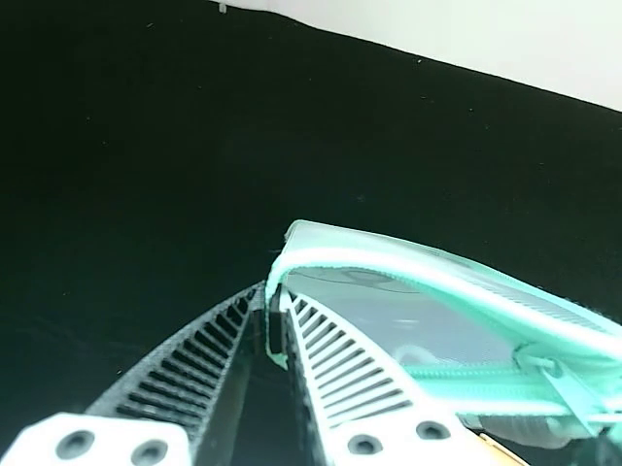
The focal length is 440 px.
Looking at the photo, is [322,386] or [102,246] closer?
[322,386]

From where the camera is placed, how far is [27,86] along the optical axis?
0.997ft

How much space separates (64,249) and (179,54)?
0.16 meters

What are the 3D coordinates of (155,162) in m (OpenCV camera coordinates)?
(-0.107, -0.048, 0.302)

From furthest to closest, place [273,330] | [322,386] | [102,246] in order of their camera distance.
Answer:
[102,246] > [273,330] > [322,386]

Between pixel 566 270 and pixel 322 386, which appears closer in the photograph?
pixel 322 386

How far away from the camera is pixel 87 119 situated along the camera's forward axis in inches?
11.97

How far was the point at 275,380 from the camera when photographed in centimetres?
27.8

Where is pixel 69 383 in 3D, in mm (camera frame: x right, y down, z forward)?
(-145, 91, 265)

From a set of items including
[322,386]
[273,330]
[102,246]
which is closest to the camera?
[322,386]

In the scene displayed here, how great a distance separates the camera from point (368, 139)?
1.062ft

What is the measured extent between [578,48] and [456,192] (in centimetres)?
15.4

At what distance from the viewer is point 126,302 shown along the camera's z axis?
0.28m

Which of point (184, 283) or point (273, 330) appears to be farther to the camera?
point (184, 283)

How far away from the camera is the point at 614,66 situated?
345 millimetres

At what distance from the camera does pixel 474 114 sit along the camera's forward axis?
33.9cm

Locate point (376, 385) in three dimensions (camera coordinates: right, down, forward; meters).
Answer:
(0.014, 0.032, 0.093)

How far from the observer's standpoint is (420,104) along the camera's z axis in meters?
0.34

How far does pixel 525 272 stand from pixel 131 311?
27.0 centimetres

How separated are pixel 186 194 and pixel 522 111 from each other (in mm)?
263

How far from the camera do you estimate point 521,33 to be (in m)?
0.34

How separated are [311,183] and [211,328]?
0.21 meters

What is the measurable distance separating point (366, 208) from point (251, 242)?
8.5 cm
